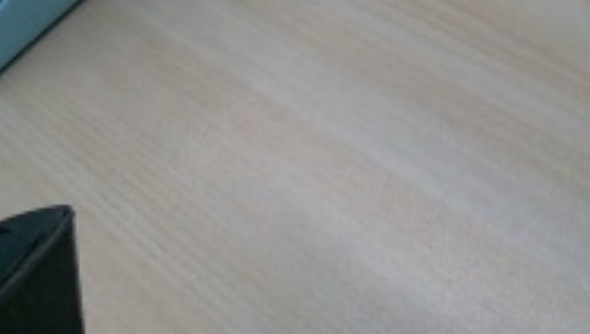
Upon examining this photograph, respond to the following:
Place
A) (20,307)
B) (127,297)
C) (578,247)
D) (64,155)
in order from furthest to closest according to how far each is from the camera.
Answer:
(64,155), (127,297), (578,247), (20,307)

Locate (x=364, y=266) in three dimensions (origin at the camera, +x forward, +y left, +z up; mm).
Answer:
(146, -15, -21)

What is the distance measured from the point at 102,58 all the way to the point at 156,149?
0.142ft

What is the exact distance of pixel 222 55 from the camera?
0.629 ft

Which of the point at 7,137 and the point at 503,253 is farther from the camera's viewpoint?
the point at 7,137

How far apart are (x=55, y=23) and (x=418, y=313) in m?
0.150

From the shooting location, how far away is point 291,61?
0.183 m

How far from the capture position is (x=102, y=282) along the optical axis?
161mm

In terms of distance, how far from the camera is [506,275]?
13.7 cm

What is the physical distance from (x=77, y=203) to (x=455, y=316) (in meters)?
0.100

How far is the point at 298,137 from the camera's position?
169 millimetres

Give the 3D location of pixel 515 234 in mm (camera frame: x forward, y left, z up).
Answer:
(141, -45, -14)

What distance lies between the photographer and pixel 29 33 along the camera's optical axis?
21.1cm

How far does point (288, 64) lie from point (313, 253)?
0.057 m

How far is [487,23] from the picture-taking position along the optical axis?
0.173 metres

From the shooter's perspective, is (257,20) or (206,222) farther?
(257,20)

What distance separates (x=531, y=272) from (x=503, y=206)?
1.6 cm

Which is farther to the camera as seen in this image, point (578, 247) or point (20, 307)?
point (578, 247)

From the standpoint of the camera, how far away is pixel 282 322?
14.4 cm

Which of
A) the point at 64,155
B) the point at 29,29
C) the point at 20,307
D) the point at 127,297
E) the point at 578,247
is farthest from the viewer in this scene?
the point at 29,29

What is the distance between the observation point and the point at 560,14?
16.9cm

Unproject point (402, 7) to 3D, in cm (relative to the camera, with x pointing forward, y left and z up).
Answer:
(18.4, -2.8, 4.2)

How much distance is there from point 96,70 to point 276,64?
5.6 cm
